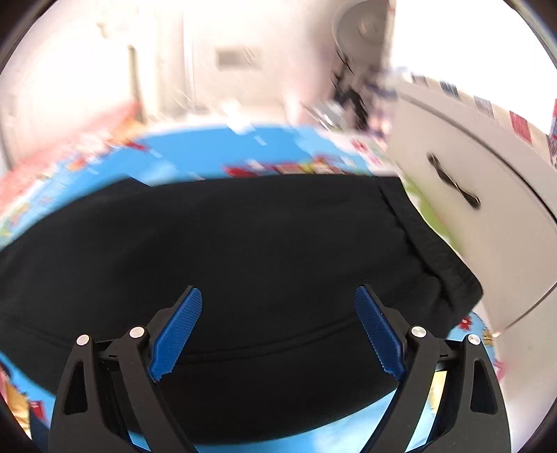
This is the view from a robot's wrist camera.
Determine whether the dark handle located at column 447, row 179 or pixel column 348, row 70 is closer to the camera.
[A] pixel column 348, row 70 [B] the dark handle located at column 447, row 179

[B]

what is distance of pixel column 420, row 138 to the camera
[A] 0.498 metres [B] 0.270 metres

[B]

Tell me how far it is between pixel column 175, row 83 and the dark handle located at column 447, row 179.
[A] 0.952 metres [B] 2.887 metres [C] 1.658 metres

[A]

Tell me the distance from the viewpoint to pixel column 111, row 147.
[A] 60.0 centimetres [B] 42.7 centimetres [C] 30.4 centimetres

[B]

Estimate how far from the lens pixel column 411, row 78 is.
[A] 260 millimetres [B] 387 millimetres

[A]

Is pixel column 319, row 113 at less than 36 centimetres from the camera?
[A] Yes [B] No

[B]

